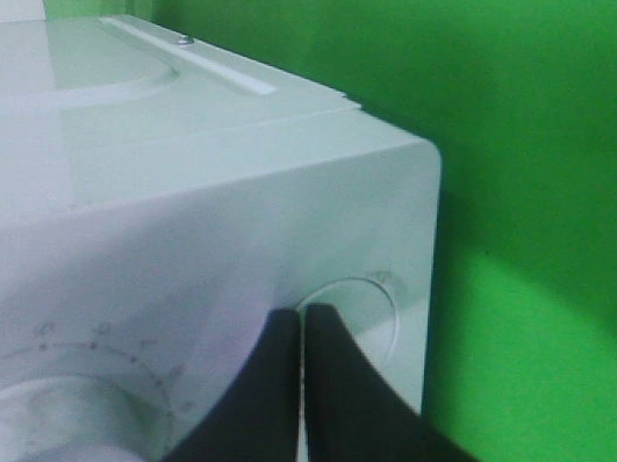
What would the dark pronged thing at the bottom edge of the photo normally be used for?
Gripping objects
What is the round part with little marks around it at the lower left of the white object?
Dial
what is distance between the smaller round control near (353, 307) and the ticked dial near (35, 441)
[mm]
66 mm
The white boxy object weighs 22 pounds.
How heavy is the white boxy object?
22 pounds
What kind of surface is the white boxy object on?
It is on a plain, bright green surface.
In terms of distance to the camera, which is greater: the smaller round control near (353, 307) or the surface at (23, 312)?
the smaller round control near (353, 307)
